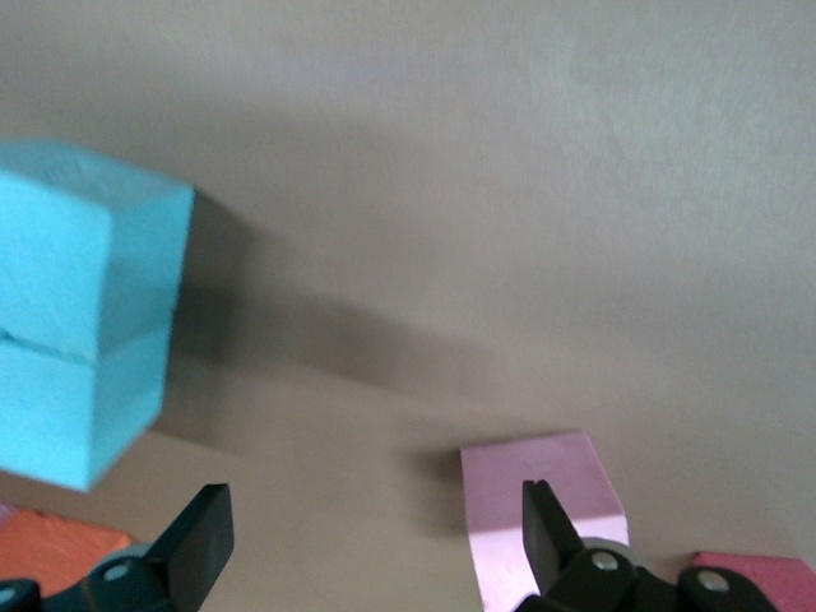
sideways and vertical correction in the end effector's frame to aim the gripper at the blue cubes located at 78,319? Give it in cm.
left 10.4, up 5.5
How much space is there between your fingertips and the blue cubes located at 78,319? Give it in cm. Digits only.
11.8
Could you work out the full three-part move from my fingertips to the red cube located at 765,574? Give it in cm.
right 19.9, down 9.2, forward 8.3
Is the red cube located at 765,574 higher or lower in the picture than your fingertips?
Lower
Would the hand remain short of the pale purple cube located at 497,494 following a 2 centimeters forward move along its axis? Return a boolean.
True
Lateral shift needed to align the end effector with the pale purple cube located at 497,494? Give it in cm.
right 5.0
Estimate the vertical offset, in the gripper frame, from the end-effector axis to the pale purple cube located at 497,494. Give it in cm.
down 2.8
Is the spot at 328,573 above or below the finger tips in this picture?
Below
